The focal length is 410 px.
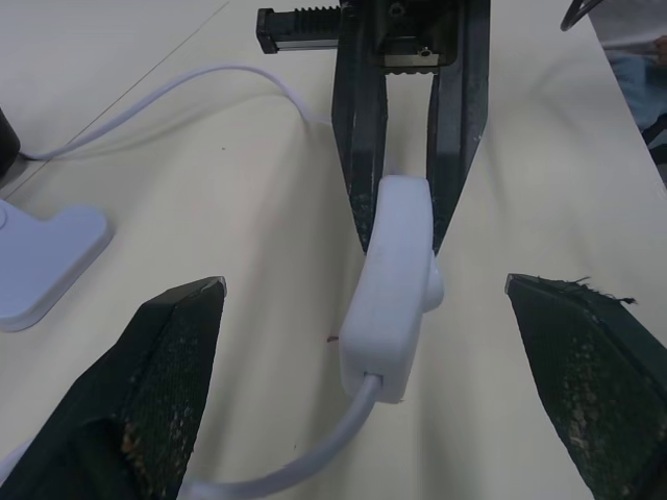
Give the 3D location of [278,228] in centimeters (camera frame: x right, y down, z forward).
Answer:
(-3.0, -1.3, 22.6)

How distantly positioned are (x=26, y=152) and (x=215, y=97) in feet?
0.450

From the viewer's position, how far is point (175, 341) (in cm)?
7.2

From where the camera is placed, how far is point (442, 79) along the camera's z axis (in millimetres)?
123

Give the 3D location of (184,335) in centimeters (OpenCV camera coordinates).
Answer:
(-2.8, 1.6, 7.6)

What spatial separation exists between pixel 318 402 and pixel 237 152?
0.584 feet

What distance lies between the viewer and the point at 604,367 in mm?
66

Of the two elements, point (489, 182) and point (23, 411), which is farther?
point (489, 182)

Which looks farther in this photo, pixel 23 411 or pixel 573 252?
pixel 573 252

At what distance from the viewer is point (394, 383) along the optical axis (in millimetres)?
86

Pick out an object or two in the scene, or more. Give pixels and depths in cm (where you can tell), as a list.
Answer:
- switch (395, 284): 8.9 cm
- cord (170, 86)

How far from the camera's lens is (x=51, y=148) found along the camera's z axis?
0.948 ft

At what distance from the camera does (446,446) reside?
5.81 inches

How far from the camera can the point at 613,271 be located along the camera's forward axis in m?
0.194

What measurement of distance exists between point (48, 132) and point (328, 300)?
26.0 cm

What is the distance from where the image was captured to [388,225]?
0.098 metres

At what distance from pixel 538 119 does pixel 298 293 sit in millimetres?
213

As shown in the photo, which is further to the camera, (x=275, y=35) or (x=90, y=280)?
(x=90, y=280)
